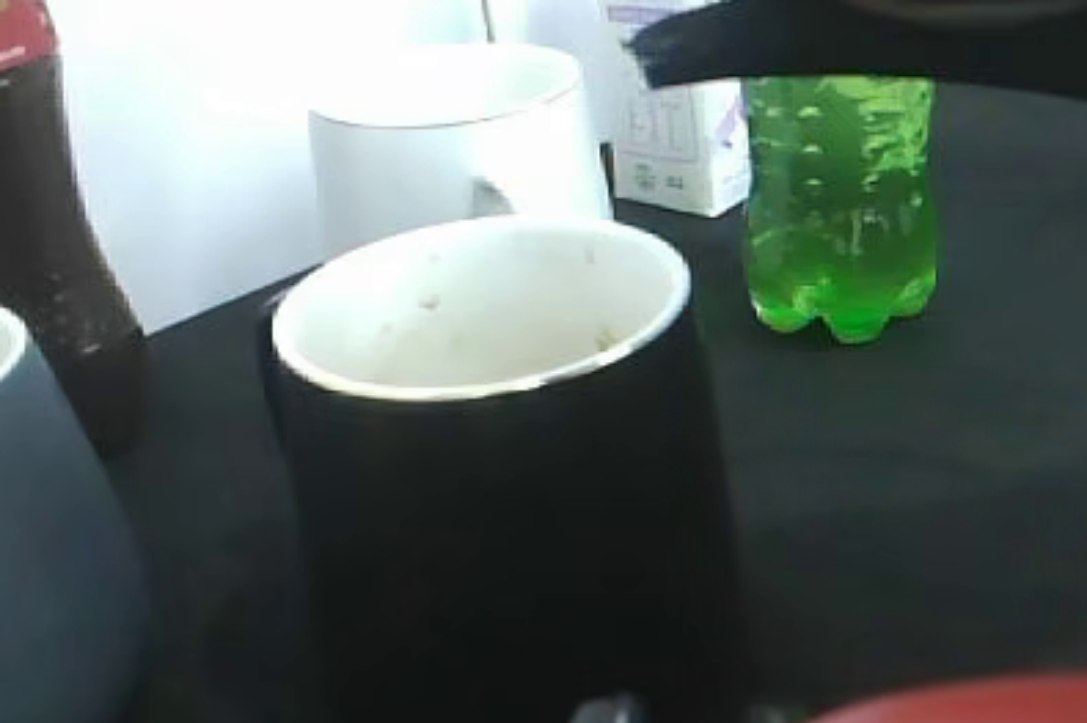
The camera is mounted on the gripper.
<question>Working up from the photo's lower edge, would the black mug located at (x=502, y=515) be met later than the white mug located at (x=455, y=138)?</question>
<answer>no</answer>
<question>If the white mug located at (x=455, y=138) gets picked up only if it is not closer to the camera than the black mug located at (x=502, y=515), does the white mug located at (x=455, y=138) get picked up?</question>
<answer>yes</answer>
